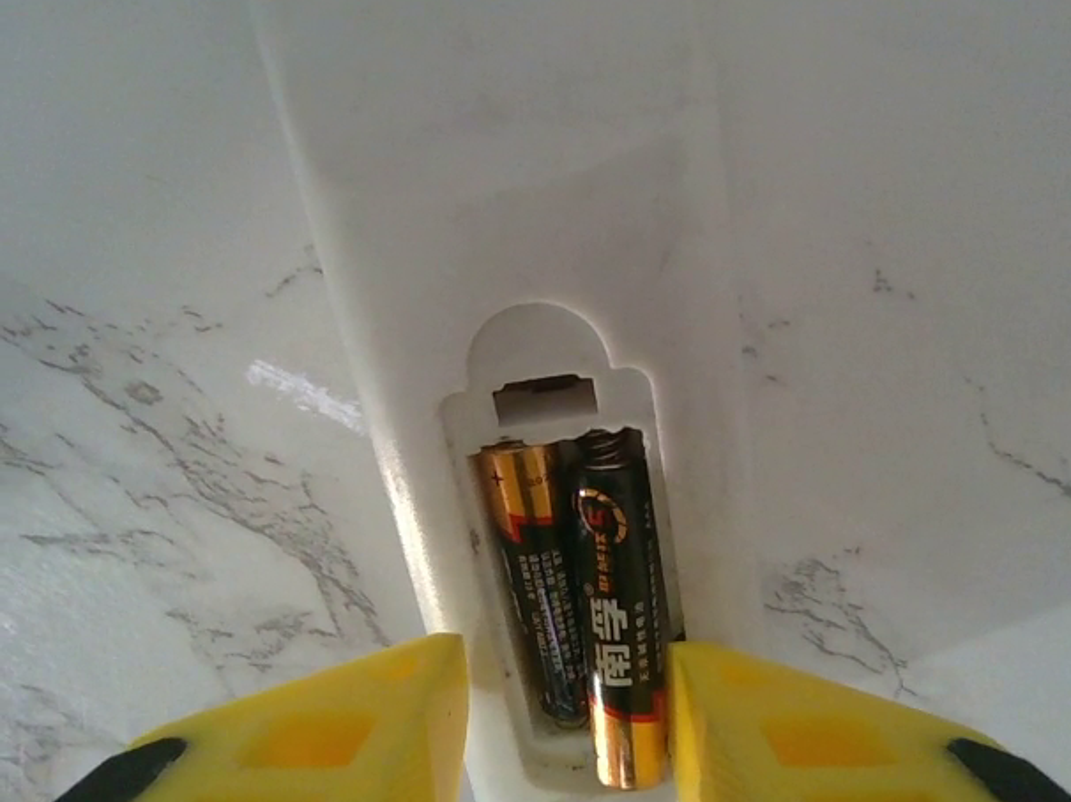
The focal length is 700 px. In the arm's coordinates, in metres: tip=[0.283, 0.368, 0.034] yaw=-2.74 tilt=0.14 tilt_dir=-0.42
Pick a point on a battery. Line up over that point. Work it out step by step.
Battery: pixel (527, 499)
Where the gripper would land: (569, 669)
Error right in the image ≈ -0.006 m
Error up in the image ≈ 0.025 m
Image right, in the arm's axes = (cos(yaw), sin(yaw)) = (cos(-2.74), sin(-2.74)) = (-0.920, -0.391)
Image up, in the arm's axes = (-sin(yaw), cos(yaw)) = (0.391, -0.920)
Move = error right × image right + error up × image up = -0.006 × (-0.920, -0.391) + 0.025 × (0.391, -0.920) = (0.015, -0.021) m
New position = tip + move = (0.283, 0.368) + (0.015, -0.021) = (0.298, 0.347) m
Distance to move = √(0.015² + (-0.021)²) = 0.026 m
Lined up already (within 0.02 m)? 0.026 ≥ 0.02, so no
